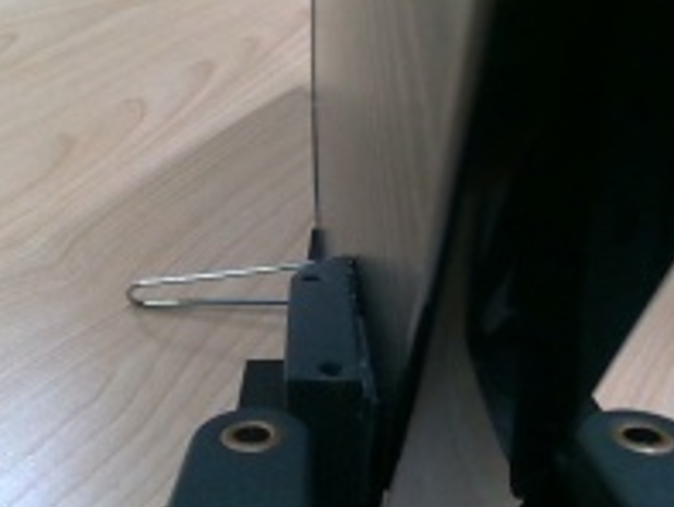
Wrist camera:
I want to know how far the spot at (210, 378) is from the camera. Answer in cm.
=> 27
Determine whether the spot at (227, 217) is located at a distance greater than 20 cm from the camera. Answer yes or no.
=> Yes
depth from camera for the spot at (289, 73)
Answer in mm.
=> 393
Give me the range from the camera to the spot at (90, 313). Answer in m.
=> 0.27
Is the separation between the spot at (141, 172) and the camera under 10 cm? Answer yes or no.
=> No
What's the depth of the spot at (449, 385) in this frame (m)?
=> 0.07
